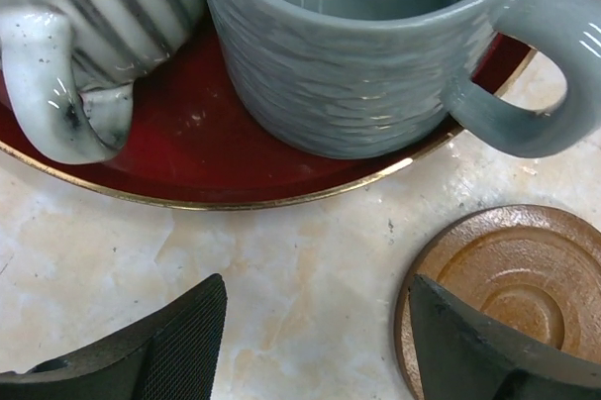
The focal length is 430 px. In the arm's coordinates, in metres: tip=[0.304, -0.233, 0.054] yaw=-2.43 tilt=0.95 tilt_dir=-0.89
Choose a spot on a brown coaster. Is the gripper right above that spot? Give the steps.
Brown coaster: at (524, 260)
Spot straight below the gripper: (313, 281)
Error right in the picture ≈ 0.091 m
Error up in the picture ≈ 0.009 m
Picture right, in the arm's axes = (cos(yaw), sin(yaw)) = (cos(-2.43), sin(-2.43)) = (-0.757, -0.653)
Picture up, in the arm's axes = (-sin(yaw), cos(yaw)) = (0.653, -0.757)
Move = error right · picture right + error up · picture up = 0.091 · (-0.757, -0.653) + 0.009 · (0.653, -0.757) = (-0.063, -0.066) m
Target = tip + move = (0.304, -0.233) + (-0.063, -0.066) = (0.241, -0.299) m
Distance to move = √((-0.063)² + (-0.066)²) = 0.091 m
Lined up (within 0.02 m)? 0.091 ≥ 0.02, so no
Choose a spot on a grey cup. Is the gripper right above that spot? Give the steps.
Grey cup: at (351, 62)
Spot straight below the gripper: (313, 281)
Error right in the picture ≈ 0.006 m
Error up in the picture ≈ 0.056 m
Picture right, in the arm's axes = (cos(yaw), sin(yaw)) = (cos(-2.43), sin(-2.43)) = (-0.757, -0.653)
Picture up, in the arm's axes = (-sin(yaw), cos(yaw)) = (0.653, -0.757)
Move = error right · picture right + error up · picture up = 0.006 · (-0.757, -0.653) + 0.056 · (0.653, -0.757) = (0.032, -0.046) m
Target = tip + move = (0.304, -0.233) + (0.032, -0.046) = (0.336, -0.279) m
Distance to move = √(0.032² + (-0.046)²) = 0.056 m
Lined up (within 0.02 m)? 0.056 ≥ 0.02, so no
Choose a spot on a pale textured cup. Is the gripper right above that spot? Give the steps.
Pale textured cup: at (72, 43)
Spot straight below the gripper: (313, 281)
Error right in the picture ≈ -0.070 m
Error up in the picture ≈ 0.069 m
Picture right, in the arm's axes = (cos(yaw), sin(yaw)) = (cos(-2.43), sin(-2.43)) = (-0.757, -0.653)
Picture up, in the arm's axes = (-sin(yaw), cos(yaw)) = (0.653, -0.757)
Move = error right · picture right + error up · picture up = -0.070 · (-0.757, -0.653) + 0.069 · (0.653, -0.757) = (0.098, -0.007) m
Target = tip + move = (0.304, -0.233) + (0.098, -0.007) = (0.402, -0.240) m
Distance to move = √(0.098² + (-0.007)²) = 0.098 m
Lined up (within 0.02 m)? 0.098 ≥ 0.02, so no
